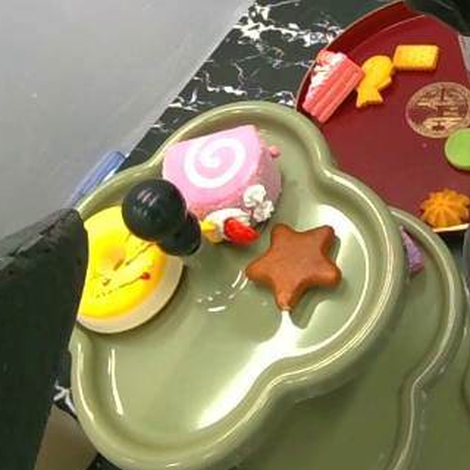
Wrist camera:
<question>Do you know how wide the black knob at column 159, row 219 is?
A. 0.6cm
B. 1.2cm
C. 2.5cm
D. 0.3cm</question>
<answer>C</answer>
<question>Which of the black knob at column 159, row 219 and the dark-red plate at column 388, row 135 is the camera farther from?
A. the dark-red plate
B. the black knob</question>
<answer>A</answer>
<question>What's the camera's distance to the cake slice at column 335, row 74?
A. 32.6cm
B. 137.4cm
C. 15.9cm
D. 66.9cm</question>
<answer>D</answer>
